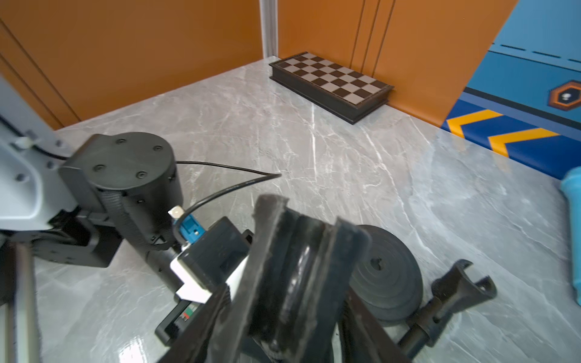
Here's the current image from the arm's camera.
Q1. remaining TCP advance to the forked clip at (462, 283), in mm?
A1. The forked clip at (462, 283) is 80 millimetres ahead.

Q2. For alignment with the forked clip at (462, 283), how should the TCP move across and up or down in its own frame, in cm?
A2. You'd move 18.1 centimetres right and 9.6 centimetres down.

